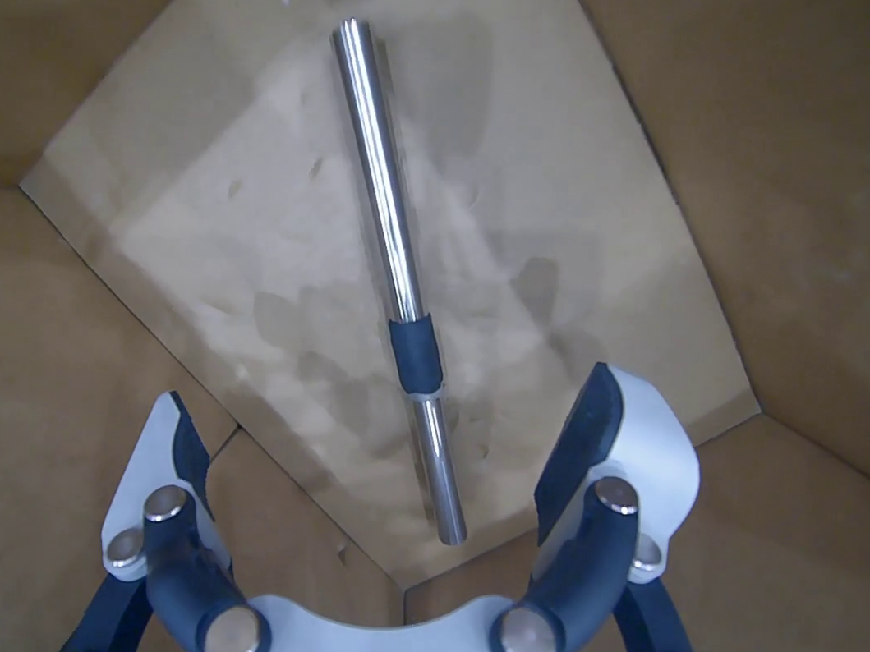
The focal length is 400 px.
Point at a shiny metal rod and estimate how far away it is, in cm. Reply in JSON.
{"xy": [390, 245], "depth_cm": 15.3}
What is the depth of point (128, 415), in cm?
15.2
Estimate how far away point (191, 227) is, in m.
0.17
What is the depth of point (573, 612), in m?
0.06
